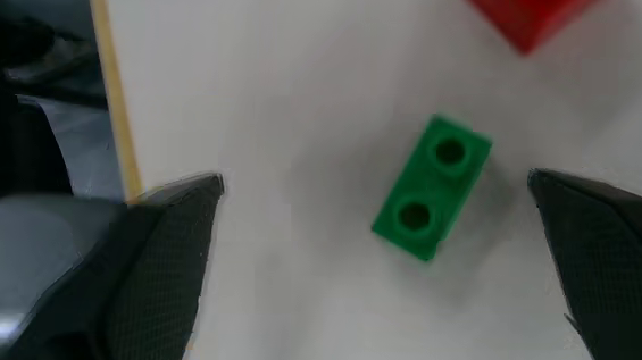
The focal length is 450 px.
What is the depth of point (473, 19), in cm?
13.0
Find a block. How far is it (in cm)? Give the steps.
Position in the image: (427, 195)
Edges: (400, 246), (465, 129)
Apparent size = √((465 - 400)² + (246 - 129)²) = 134 px
Real size ≈ 3.2 cm
Distance from the camera = focal length × real size / apparent size = 450 × 3.2 / 134 = 10.7 cm
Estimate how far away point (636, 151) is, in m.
0.113
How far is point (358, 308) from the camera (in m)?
0.117
